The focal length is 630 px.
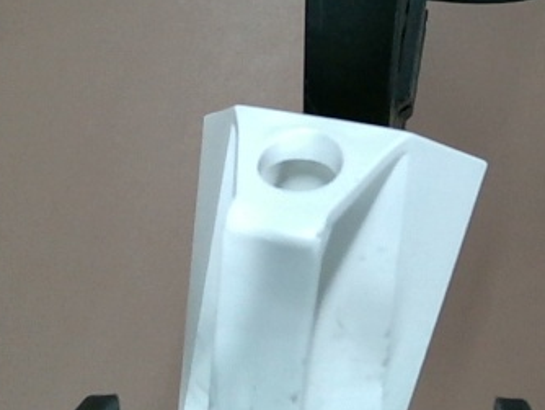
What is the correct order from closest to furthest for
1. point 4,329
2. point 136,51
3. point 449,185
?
point 449,185 → point 4,329 → point 136,51

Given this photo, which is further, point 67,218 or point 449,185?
point 67,218

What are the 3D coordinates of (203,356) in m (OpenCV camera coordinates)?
(-0.017, 0.039, 0.165)

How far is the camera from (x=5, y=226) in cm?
58.4

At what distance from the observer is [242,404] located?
146 millimetres

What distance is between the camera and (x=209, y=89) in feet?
1.993

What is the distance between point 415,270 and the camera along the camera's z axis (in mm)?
159

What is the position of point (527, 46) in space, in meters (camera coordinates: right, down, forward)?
(0.263, -0.164, 0.624)

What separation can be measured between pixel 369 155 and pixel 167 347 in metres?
0.457

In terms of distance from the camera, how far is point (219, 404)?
0.148m

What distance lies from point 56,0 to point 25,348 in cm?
31.8

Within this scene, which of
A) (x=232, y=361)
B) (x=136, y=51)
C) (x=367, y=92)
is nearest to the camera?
(x=232, y=361)

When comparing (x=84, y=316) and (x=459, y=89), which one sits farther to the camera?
(x=459, y=89)

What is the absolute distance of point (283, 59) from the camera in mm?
614

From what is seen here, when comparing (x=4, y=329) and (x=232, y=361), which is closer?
(x=232, y=361)

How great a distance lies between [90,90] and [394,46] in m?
0.452

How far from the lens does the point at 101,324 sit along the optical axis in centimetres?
57.4

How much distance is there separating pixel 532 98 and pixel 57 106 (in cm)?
45.9

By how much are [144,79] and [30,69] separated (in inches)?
4.03

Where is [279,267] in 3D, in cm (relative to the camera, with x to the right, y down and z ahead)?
(0.2, 1.3, 13.6)

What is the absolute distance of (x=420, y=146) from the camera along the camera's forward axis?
158 millimetres

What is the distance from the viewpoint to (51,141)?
596 mm

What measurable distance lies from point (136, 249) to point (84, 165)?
0.294ft
